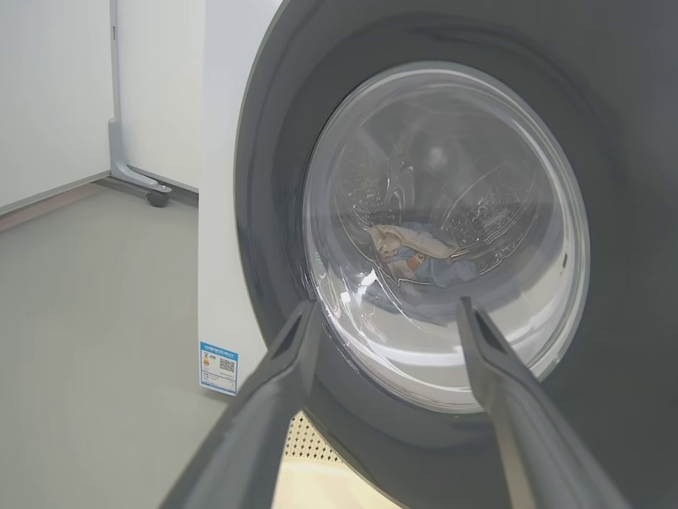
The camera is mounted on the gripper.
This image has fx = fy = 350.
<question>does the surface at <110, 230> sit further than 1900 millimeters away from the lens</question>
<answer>nope</answer>
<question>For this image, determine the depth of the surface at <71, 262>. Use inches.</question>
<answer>The surface at <71, 262> sits about 29.9 inches away.</answer>
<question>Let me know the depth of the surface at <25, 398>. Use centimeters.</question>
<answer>About 53.4 centimeters.</answer>
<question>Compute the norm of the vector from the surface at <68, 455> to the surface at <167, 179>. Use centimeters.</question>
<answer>Approximately 65.5 centimeters.</answer>
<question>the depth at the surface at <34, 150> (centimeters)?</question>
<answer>Maybe 75.9 centimeters.</answer>
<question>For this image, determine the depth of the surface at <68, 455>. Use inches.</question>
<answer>Looks like 19.3 inches.</answer>
